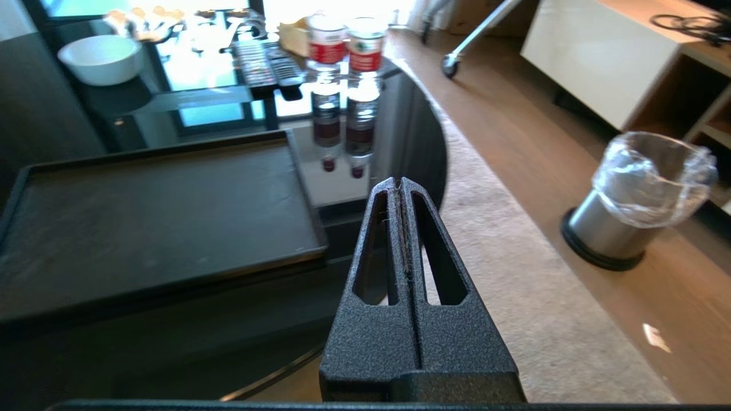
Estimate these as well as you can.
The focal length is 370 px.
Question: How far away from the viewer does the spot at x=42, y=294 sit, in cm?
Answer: approximately 36.7 cm

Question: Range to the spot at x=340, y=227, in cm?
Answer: approximately 46.1 cm

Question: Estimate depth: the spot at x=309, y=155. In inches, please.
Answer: approximately 21.9 in

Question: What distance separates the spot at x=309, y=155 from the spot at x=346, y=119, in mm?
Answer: approximately 113 mm

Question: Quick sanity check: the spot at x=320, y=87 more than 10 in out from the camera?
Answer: yes

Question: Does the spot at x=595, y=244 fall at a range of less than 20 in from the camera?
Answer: no

